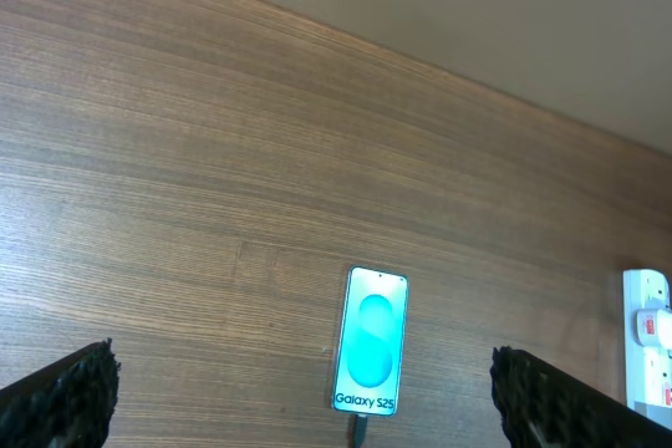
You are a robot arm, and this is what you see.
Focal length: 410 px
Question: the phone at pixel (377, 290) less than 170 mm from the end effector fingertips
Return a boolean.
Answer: False

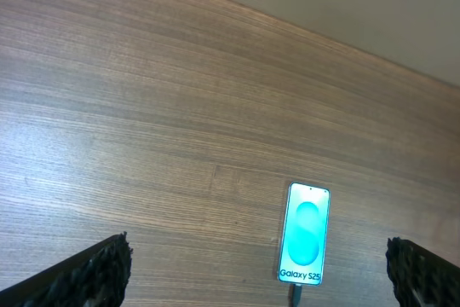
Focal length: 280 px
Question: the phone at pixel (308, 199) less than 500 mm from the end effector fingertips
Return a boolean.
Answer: True

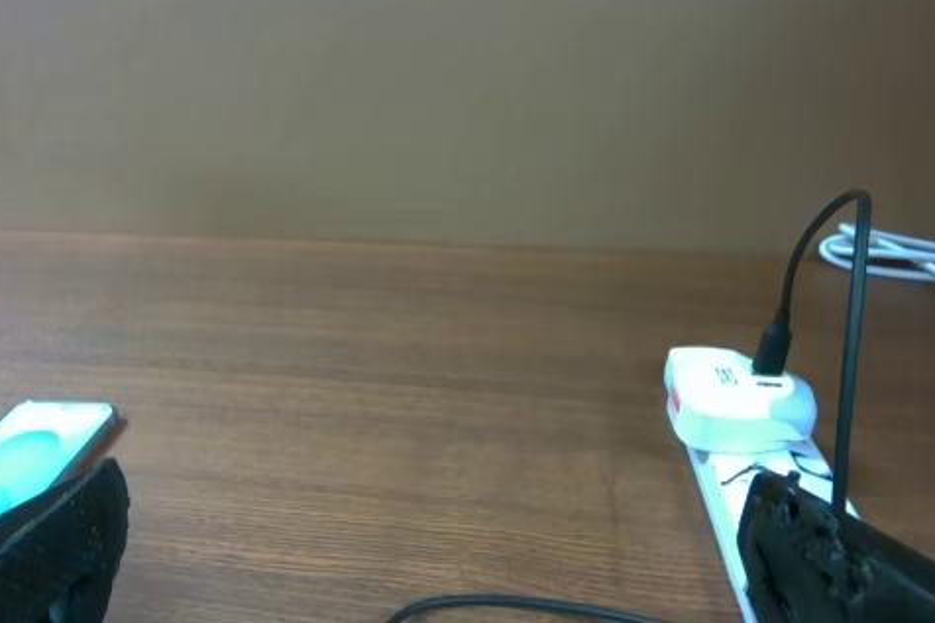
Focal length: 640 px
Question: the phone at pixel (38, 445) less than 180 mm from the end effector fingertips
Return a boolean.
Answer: False

